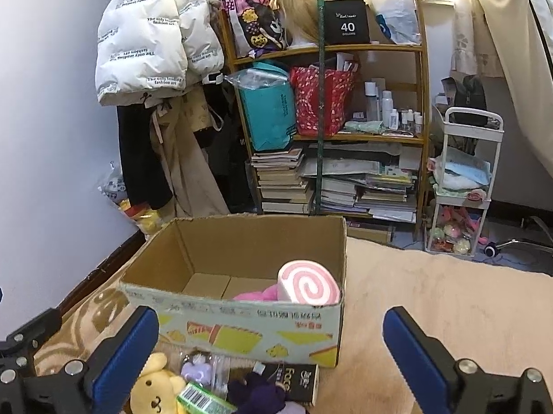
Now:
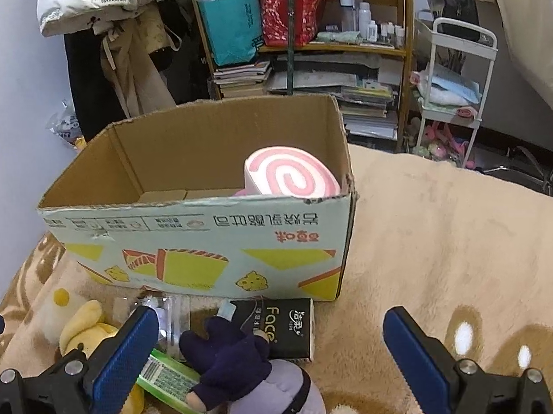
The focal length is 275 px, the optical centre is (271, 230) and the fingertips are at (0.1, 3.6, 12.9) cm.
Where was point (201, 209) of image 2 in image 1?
[250, 306]
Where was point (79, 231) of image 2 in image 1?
[156, 304]
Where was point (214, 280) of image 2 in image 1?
[251, 348]
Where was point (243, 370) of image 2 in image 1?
[265, 403]
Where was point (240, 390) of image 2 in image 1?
out of view
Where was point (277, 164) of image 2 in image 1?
[300, 275]
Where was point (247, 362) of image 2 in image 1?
[268, 399]
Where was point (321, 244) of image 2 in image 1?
[323, 330]
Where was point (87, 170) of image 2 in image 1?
[154, 253]
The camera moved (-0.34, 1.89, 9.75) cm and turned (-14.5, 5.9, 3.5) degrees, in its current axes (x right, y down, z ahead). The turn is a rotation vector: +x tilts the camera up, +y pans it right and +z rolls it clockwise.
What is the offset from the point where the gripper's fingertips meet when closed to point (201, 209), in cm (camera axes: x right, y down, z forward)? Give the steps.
In image 1: (250, 306)
Lens distortion: too large to triangulate
Estimated depth ≈ 14.2 cm
Right of the camera = (x − centre x) × depth / focal length = (201 − 271) × 14.2 / 275 = -3.6 cm
Down from the camera = (y − centre y) × depth / focal length = (209 − 230) × 14.2 / 275 = -1.1 cm
From the fingertips = (right, down, depth) − fingertips = (-3.6, -1.1, 14.2) − (0.1, 3.6, 12.9) = (-3.7, -4.7, 1.3) cm
Would closing now pinch that exact spot? no
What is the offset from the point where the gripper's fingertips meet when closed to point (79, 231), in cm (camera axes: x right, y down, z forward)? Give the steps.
In image 1: (156, 304)
Lens distortion: too large to triangulate
Estimated depth ≈ 17.4 cm
Right of the camera ≈ -14.7 cm
Down from the camera ≈ 0.1 cm
From the fingertips = (right, down, depth) − fingertips = (-14.7, 0.1, 17.4) − (0.1, 3.6, 12.9) = (-14.8, -3.5, 4.5) cm
Would closing now pinch that exact spot? no
